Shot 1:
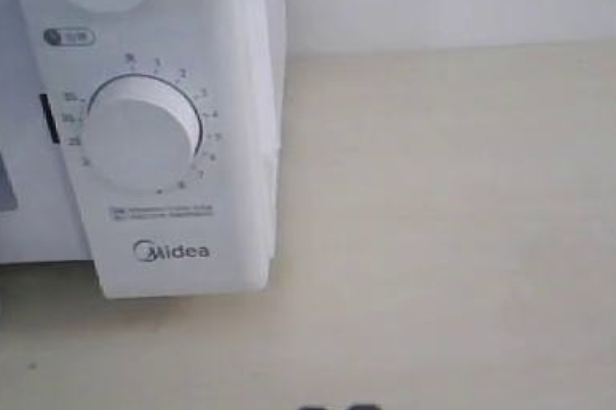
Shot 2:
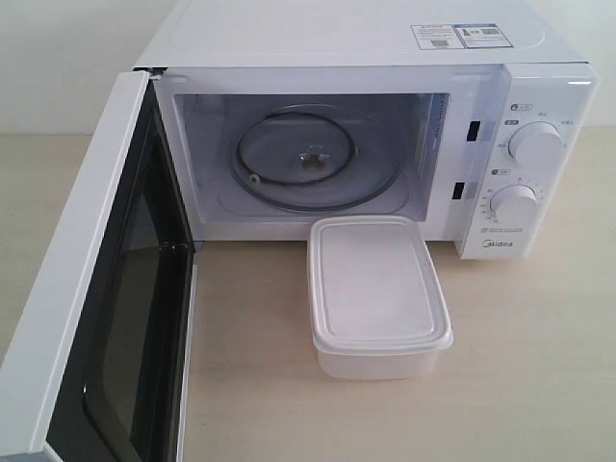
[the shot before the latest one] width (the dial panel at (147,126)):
4.6 cm
